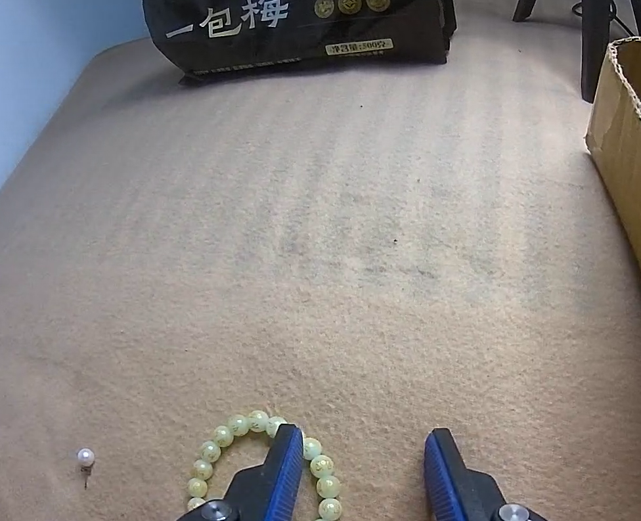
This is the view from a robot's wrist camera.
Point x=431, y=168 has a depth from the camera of 18.7 centimetres.
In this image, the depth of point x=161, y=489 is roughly 13.5 centimetres.
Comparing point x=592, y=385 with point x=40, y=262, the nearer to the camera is point x=592, y=385.
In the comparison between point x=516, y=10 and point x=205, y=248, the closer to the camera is point x=205, y=248.
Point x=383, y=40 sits 24.3 centimetres from the camera.
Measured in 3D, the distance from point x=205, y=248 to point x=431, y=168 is 11.7 centimetres.
